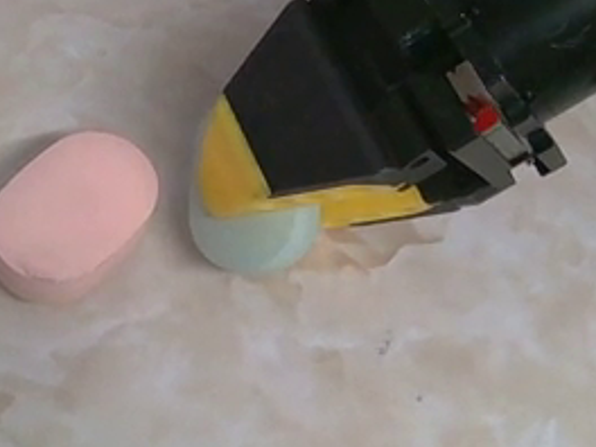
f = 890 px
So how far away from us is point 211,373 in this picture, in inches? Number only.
11.2
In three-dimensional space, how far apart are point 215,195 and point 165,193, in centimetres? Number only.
3.9
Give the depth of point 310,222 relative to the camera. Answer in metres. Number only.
0.291
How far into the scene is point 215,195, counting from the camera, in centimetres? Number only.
27.8
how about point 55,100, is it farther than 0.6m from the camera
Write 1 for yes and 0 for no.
0
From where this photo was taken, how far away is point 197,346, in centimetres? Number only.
28.9
